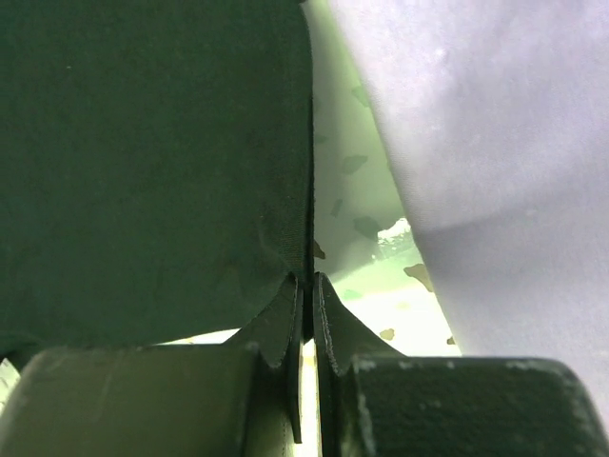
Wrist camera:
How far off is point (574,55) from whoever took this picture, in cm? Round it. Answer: 11 cm
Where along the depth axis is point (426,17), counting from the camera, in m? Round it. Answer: 0.11 m
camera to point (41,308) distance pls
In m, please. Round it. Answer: 0.38 m
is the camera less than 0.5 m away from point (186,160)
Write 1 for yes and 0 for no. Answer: 1
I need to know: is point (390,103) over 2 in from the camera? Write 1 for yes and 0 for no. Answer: 1
